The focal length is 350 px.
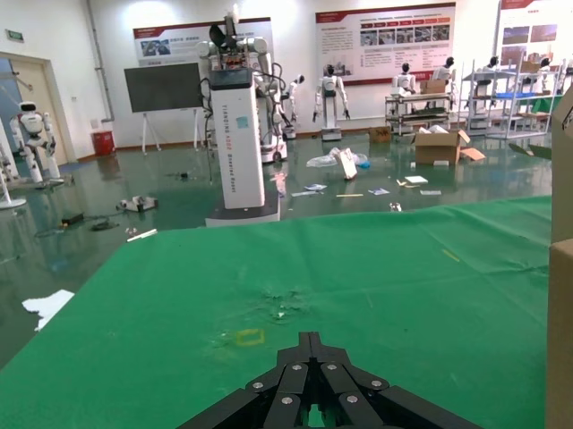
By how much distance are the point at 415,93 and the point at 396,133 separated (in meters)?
0.699

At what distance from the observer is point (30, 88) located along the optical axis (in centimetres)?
515.6

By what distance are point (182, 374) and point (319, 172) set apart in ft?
13.944

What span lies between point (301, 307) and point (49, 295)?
2215 mm

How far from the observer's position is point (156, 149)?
21.655 ft

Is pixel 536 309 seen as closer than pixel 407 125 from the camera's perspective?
Yes

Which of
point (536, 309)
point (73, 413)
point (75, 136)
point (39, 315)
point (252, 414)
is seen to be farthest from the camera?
point (75, 136)

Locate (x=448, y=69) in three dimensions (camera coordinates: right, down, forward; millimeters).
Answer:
(2701, -2368, 5736)

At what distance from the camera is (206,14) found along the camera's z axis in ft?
19.331

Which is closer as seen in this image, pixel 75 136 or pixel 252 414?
pixel 252 414

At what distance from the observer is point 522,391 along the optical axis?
1.091 feet

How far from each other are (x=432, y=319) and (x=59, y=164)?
6631 mm

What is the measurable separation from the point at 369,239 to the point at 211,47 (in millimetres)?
2516

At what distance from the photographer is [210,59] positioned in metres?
2.709

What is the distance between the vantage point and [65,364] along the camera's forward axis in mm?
420

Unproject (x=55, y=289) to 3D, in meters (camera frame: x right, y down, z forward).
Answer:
(-1.439, 0.481, 2.185)

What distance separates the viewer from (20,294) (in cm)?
214.5

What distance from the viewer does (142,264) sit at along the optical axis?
2.157 ft

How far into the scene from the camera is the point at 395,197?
3400mm

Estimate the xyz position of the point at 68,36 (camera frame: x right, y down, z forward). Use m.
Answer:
(-3.524, -2.892, 5.677)

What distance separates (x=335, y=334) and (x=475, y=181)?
3.775 metres

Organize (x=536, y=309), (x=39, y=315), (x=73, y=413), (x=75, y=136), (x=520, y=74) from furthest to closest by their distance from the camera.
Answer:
(x=75, y=136) > (x=520, y=74) > (x=39, y=315) > (x=536, y=309) > (x=73, y=413)

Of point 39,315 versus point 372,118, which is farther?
point 372,118
